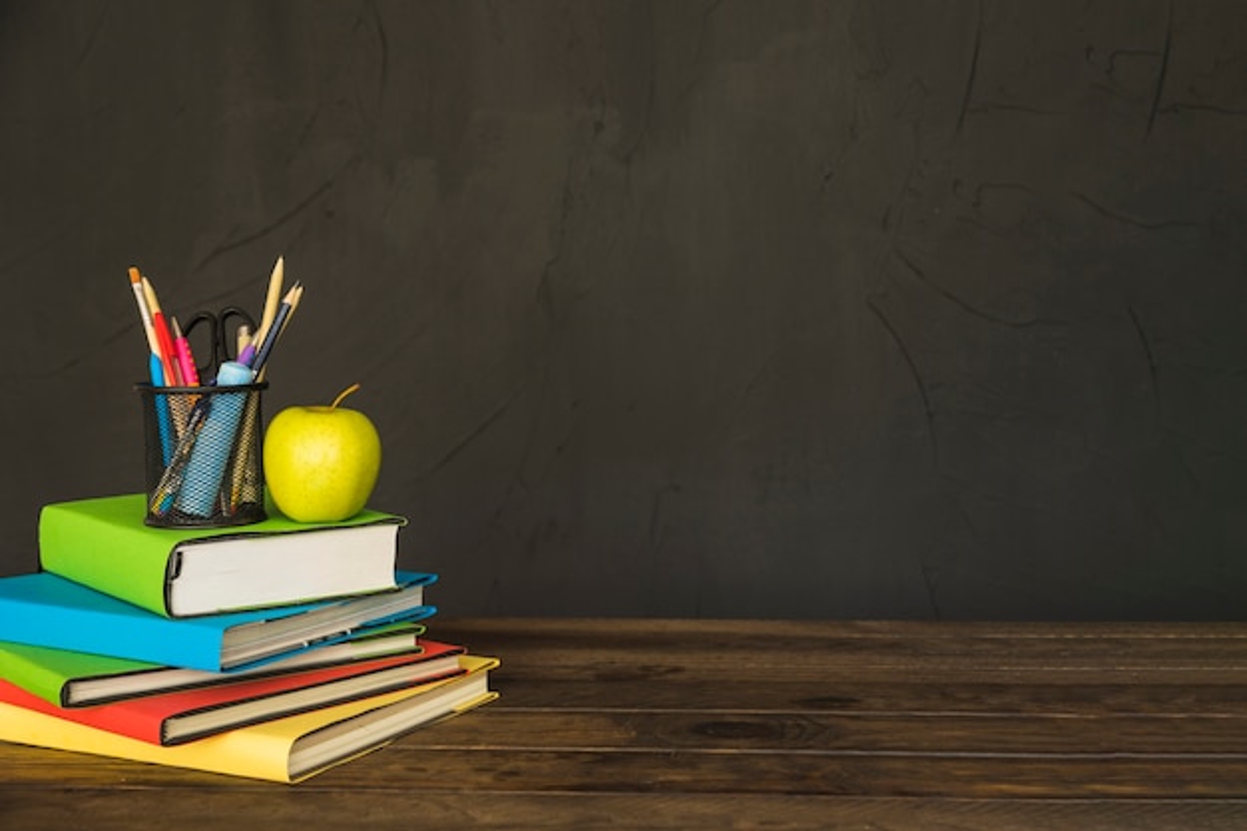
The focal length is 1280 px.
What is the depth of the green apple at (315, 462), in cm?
103.4
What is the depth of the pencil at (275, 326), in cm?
106.4
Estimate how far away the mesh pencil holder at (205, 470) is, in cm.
100.9
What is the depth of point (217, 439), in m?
1.01
